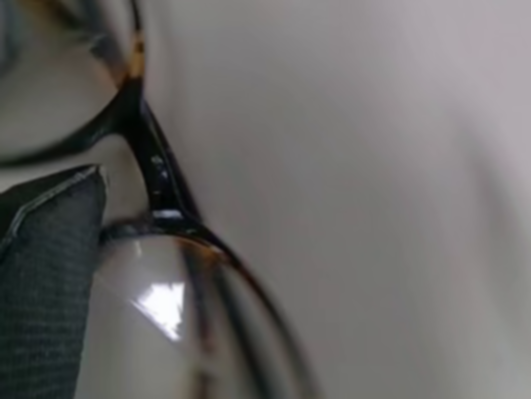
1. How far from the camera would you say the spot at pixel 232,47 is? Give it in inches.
5.8 inches.
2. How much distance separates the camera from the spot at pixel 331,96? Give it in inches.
6.1 inches.
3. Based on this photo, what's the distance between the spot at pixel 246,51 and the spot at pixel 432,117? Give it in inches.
2.0 inches.
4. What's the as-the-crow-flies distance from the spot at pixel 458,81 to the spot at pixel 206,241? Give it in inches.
3.3 inches.
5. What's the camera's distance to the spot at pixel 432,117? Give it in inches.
6.6 inches.
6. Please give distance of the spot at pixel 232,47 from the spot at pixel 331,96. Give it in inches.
1.0 inches.
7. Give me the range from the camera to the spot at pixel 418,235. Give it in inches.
6.1 inches.
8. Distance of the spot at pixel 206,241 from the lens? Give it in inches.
5.2 inches.
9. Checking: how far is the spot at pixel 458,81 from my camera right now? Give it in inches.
6.9 inches.
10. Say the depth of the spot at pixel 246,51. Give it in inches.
5.8 inches.
